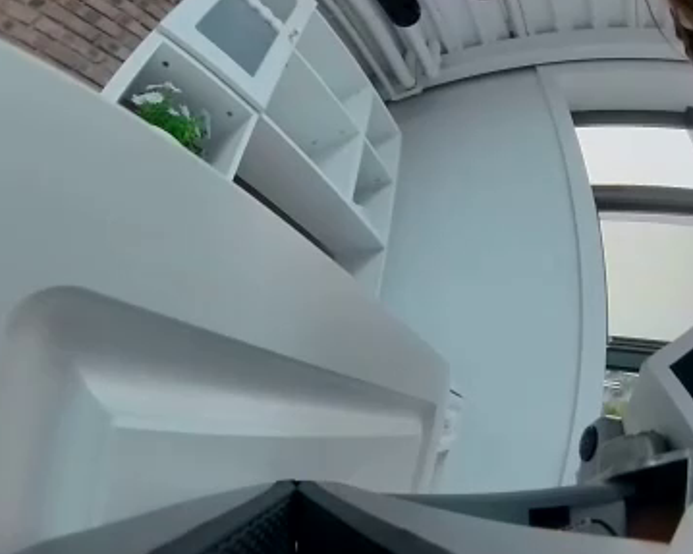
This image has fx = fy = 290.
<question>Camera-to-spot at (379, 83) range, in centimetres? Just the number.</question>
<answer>202</answer>
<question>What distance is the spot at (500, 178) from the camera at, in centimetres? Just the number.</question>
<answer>145</answer>
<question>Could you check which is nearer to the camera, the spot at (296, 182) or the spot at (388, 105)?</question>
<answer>spot at (296, 182)</answer>
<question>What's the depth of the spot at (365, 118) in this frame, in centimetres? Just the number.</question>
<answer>114</answer>
